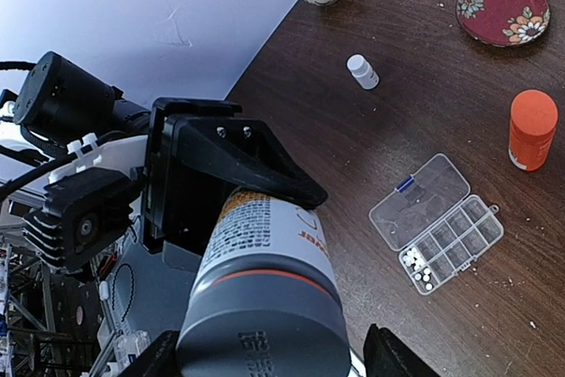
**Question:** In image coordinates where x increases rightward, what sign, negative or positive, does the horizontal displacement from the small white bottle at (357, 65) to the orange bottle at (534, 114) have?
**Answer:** positive

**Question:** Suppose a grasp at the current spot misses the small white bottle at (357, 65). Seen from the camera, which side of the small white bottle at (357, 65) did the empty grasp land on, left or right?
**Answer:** left

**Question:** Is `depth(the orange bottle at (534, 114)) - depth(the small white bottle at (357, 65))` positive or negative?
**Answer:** negative

